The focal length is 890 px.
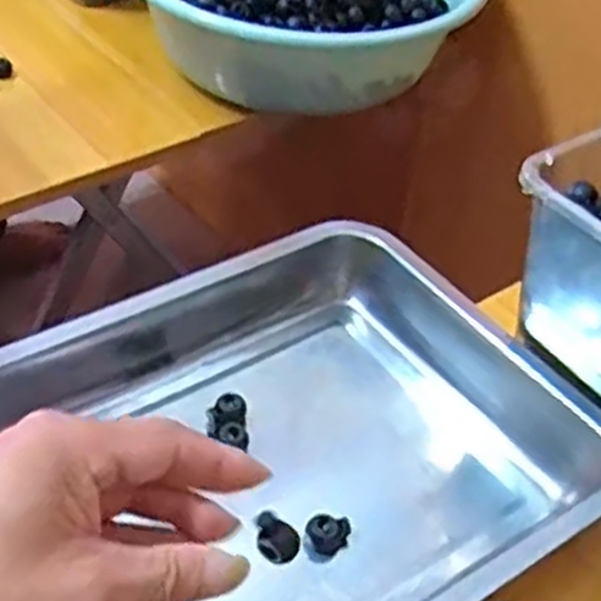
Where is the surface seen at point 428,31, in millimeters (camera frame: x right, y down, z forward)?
(98, -208, 711)

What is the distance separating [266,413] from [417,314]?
0.122 m

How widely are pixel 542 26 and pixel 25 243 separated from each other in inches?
31.53

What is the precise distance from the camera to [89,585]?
0.264 meters

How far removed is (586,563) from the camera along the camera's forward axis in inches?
18.38

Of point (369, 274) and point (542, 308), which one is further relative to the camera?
point (369, 274)

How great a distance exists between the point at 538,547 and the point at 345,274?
22.8cm

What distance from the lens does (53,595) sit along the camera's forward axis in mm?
257

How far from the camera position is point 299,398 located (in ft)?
1.724

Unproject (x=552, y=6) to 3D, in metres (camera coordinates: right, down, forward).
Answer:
(0.217, -0.253, 0.796)

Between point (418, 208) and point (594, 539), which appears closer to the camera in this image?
point (594, 539)

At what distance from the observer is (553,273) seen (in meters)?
0.475

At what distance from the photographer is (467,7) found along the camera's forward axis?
72.8 centimetres

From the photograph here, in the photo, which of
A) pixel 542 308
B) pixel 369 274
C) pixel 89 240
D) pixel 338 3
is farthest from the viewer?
pixel 89 240

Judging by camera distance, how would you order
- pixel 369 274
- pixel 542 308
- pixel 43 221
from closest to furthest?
pixel 542 308 → pixel 369 274 → pixel 43 221

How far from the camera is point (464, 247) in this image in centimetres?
92.5

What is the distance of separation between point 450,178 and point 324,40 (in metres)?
0.314

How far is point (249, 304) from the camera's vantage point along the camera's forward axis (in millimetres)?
554

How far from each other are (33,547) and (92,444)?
3.7cm

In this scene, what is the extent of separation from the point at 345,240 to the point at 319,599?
0.228 metres

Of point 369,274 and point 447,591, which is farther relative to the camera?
point 369,274

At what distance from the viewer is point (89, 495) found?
0.278m

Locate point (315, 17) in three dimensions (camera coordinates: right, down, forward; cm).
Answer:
(1.2, -22.2, 71.9)
